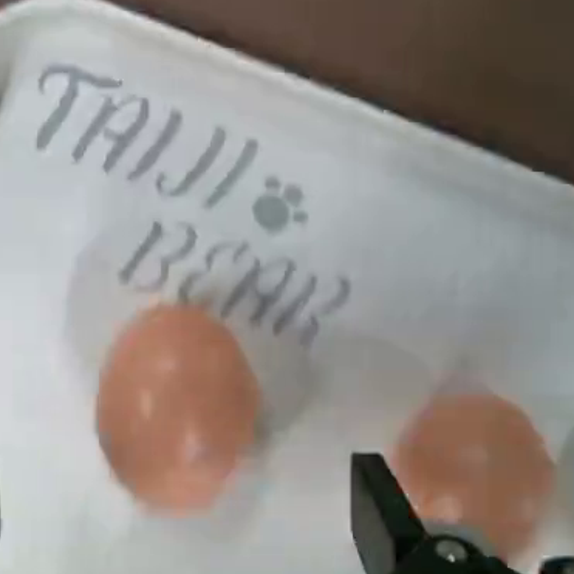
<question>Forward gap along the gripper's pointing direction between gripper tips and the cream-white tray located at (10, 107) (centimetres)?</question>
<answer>2.4cm.</answer>
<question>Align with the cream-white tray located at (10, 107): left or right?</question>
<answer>Left.</answer>
